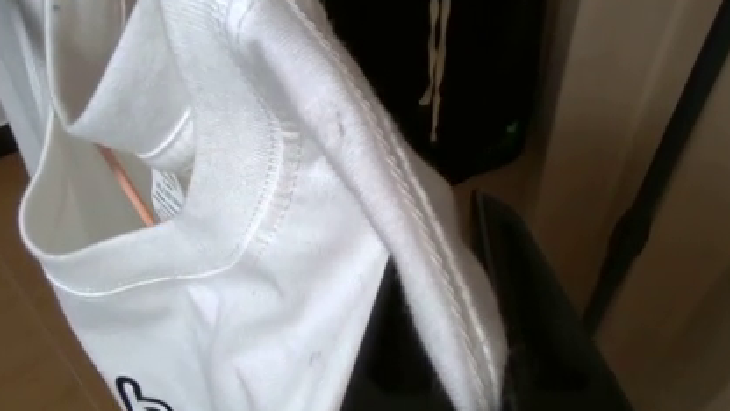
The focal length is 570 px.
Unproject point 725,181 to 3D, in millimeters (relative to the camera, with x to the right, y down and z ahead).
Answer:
(476, -32, 705)

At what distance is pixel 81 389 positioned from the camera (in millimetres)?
1313

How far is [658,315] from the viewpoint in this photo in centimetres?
93.4

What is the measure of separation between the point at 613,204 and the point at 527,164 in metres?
0.157

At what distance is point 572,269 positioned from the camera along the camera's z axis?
1.057 m

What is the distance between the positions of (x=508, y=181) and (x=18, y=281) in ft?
4.248

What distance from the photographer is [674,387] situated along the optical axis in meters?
0.979

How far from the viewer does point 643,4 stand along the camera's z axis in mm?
660

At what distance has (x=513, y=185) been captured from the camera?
0.989 meters

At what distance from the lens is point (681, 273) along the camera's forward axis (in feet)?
2.781

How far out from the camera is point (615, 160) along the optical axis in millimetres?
846

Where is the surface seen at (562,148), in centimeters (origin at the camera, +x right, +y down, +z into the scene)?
(31.1, -8.9, 86.9)

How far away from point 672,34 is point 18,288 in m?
1.577

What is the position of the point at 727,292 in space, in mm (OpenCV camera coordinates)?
(550, 131, 802)

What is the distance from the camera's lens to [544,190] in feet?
3.073
